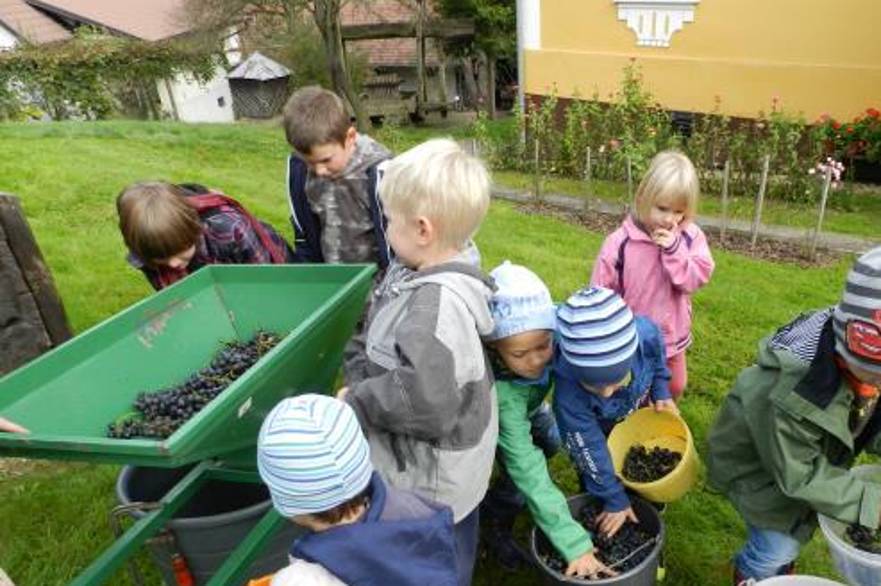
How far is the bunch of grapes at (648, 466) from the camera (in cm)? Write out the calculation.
Edges: (624, 457), (680, 460)
True size ~ 22.1 cm
Size in pixels = sqrt((680 - 624)**2 + (460 - 457)**2) = 56 px
Focal length ~ 670 px
Distance from the camera = focal length * true size / size in pixels = 670 * 22.1 / 56 = 264.4 cm
